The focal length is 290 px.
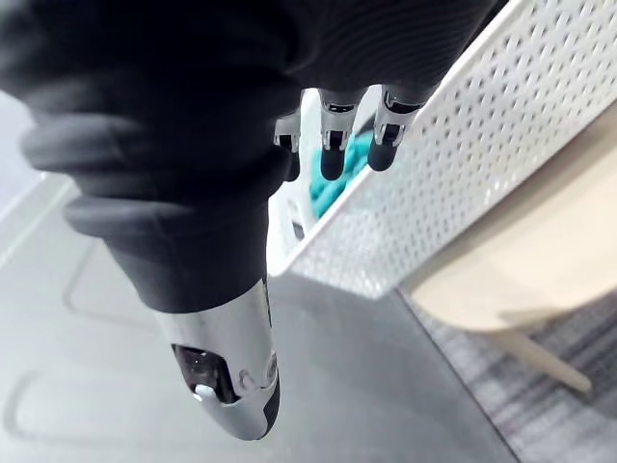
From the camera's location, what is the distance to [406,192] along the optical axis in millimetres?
238

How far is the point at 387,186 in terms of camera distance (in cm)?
23.0

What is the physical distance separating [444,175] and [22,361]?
0.381 metres

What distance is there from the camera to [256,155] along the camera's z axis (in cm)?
5.4

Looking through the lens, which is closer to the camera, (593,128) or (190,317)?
(190,317)

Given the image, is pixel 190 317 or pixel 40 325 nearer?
pixel 190 317

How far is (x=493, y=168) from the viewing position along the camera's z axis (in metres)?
0.241

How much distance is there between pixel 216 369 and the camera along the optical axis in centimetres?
7.3

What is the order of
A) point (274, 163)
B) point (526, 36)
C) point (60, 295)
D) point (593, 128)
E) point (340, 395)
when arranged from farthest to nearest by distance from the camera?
point (340, 395) → point (60, 295) → point (593, 128) → point (526, 36) → point (274, 163)

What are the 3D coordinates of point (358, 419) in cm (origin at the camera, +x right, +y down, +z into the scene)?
(7.9, 24.2, 39.7)

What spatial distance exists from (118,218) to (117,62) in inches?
0.98

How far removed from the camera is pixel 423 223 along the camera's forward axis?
264 millimetres

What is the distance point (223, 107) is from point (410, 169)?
20.7 centimetres

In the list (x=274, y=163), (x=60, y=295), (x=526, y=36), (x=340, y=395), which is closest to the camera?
(x=274, y=163)

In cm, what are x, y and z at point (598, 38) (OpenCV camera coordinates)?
(20.5, -14.1, 19.2)

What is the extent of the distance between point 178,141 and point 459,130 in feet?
0.741

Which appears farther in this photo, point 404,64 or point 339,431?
point 339,431

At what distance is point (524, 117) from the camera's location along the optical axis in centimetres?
21.7

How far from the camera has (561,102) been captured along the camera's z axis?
0.710ft

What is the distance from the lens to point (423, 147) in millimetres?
215

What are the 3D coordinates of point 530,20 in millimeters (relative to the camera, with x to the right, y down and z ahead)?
(141, -136, 175)

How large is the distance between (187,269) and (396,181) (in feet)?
0.671

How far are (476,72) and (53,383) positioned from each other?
0.396 m
